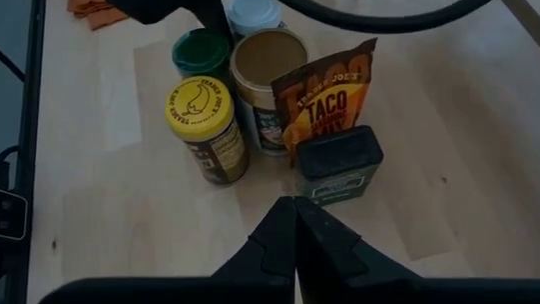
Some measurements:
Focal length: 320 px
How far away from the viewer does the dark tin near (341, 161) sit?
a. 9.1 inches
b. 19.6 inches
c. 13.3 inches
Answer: a
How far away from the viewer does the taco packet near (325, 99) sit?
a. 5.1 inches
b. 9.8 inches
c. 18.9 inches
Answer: b
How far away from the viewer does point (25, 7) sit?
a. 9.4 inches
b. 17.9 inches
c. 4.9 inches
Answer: b
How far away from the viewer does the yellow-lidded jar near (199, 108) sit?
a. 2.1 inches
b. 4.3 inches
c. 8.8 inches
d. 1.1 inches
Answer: c
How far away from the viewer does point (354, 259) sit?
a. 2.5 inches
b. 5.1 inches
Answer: a
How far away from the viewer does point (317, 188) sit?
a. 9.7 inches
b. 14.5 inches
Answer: a
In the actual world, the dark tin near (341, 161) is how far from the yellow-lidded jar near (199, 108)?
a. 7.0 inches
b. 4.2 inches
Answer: b
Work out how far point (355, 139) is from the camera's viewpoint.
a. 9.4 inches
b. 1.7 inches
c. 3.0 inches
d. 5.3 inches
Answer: a
